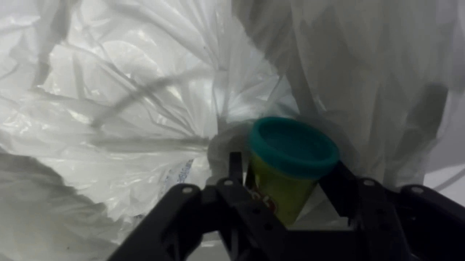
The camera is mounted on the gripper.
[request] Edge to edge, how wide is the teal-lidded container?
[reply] Roughly 1.7 inches.
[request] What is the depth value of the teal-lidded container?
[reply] 5.9 inches.
